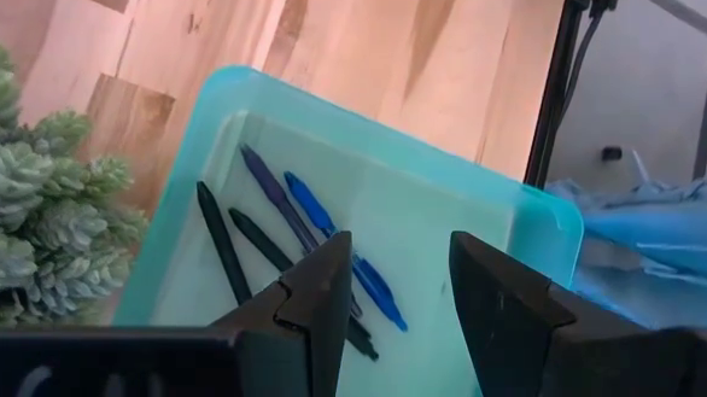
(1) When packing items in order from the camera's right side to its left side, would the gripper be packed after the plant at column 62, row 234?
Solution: No
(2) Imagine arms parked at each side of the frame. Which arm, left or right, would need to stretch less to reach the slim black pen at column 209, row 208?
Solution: Left
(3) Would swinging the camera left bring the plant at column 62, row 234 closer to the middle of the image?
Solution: Yes
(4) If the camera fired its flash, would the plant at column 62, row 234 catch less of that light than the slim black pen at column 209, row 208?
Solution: No
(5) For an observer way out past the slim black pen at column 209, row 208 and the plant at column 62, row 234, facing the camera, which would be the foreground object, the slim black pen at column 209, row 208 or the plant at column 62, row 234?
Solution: The slim black pen
